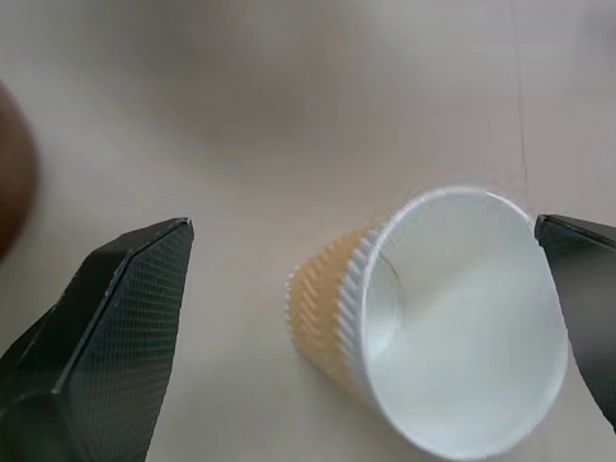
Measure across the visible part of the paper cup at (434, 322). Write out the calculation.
True span ≈ 7.1 cm
Endpoints: (383, 225), (503, 452)
Apparent span = √((503 − 383)² + (452 − 225)²) = 257 px
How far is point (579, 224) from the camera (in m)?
0.09
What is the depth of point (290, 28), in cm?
23.2
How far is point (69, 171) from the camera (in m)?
0.18
